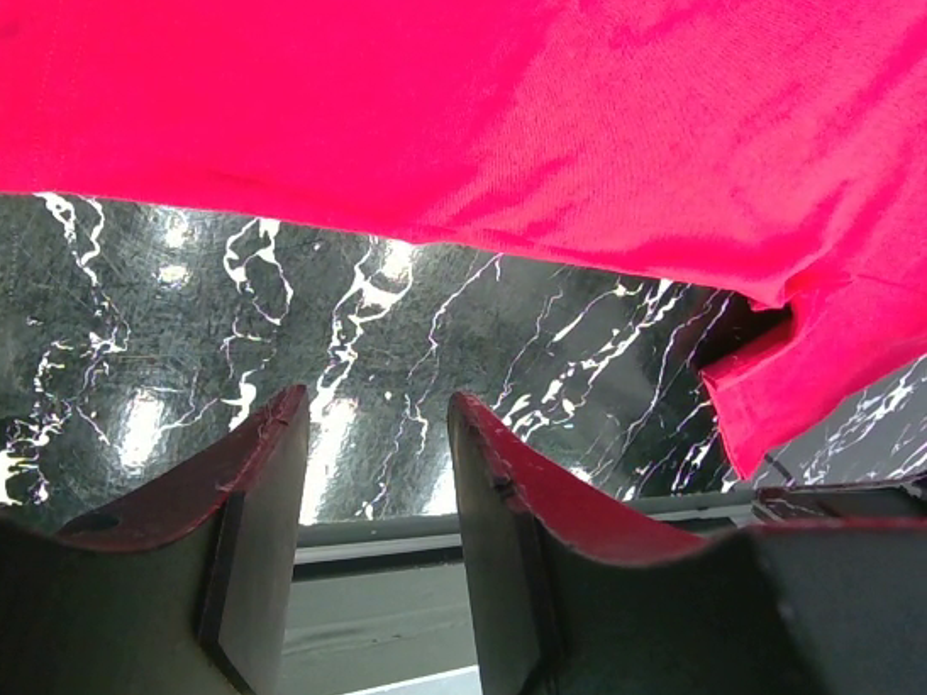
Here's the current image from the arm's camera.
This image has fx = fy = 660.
1. The gripper tips — how far from the red cloth at (677, 90)? Report lengths in cm. Leave out the unit.
18.5
